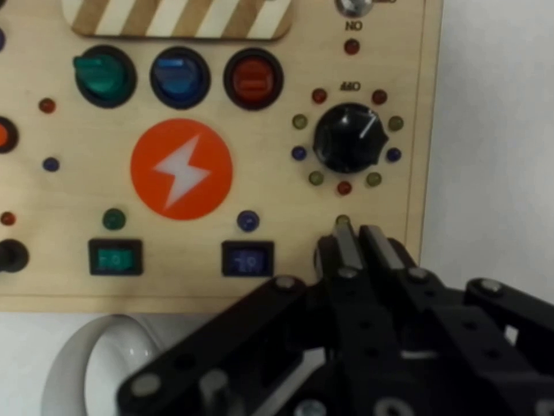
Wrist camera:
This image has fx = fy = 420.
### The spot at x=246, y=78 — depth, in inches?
Maybe 6.2 inches.

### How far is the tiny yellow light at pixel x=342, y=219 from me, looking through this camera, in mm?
The depth is 168 millimeters.

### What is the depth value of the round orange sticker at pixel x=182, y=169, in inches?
6.5 inches or so.

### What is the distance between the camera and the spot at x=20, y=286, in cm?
Looks like 17.4 centimeters.

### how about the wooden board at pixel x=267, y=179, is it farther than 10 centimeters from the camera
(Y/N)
Y

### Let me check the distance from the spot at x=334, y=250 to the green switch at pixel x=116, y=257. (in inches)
roughly 3.4 inches

